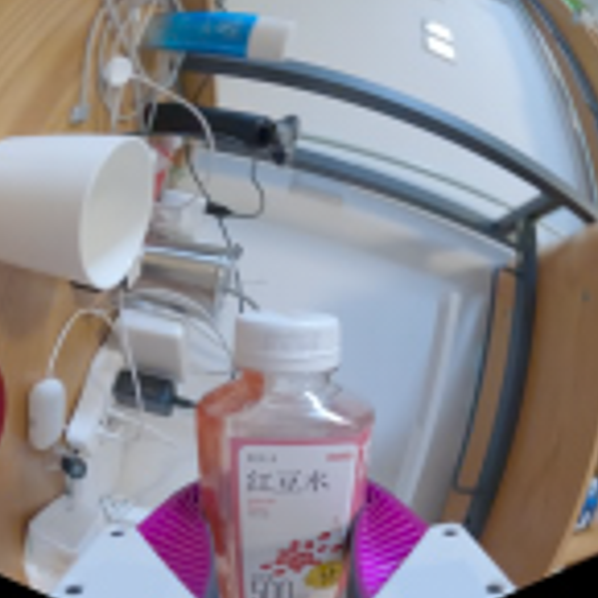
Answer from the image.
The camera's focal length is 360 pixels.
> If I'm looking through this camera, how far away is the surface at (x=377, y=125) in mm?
552 mm.
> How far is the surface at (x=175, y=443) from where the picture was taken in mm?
427 mm.
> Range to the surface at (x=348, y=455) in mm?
99 mm.
